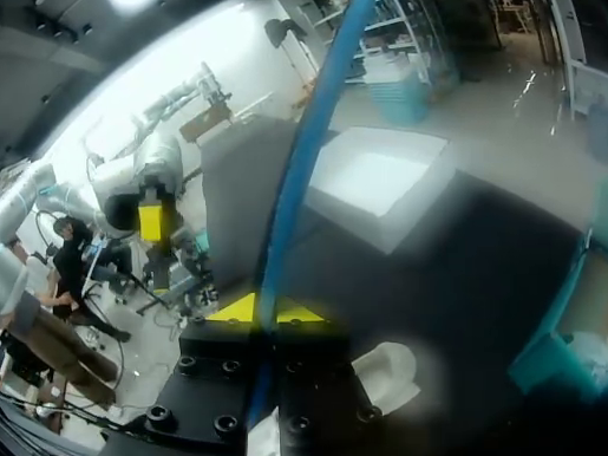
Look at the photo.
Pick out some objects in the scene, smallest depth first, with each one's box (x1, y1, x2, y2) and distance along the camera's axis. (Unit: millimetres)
white plastic object: [352, 343, 420, 416]; 230 mm
teal basket: [367, 77, 429, 125]; 2046 mm

